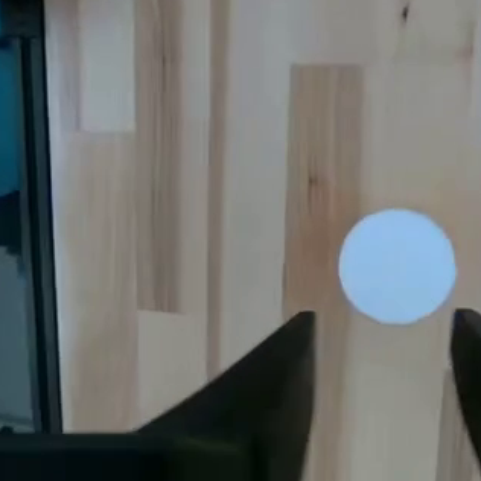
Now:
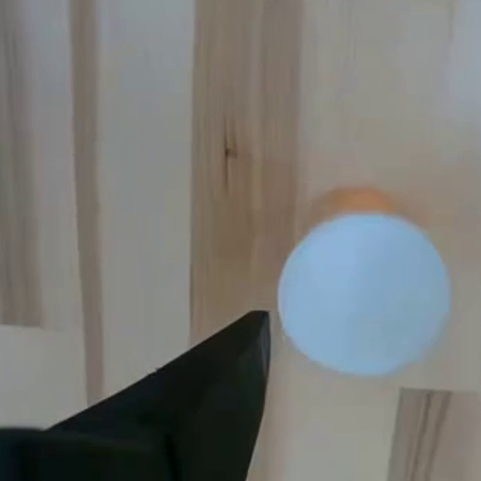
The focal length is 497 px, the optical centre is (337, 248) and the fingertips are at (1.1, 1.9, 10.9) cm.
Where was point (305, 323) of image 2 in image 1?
[369, 301]
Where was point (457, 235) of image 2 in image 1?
out of view
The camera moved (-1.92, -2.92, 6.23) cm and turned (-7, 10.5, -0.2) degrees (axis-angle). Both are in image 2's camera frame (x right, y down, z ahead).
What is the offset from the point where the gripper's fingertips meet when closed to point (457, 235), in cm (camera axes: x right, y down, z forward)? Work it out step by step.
In image 1: out of view, so can't triangulate
Depth by eye ≈ 19.6 cm
Right of the camera = (x − centre x) × depth ÷ focal length = (457 − 337) × 19.6 ÷ 497 = 4.7 cm
Down from the camera = (y − centre y) × depth ÷ focal length = (235 − 248) × 19.6 ÷ 497 = -0.5 cm
Offset = (right, down, depth) − fingertips = (4.7, -0.5, 19.6) − (1.1, 1.9, 10.9) = (3.6, -2.4, 8.7) cm
Would the fingertips close on that exact spot? no
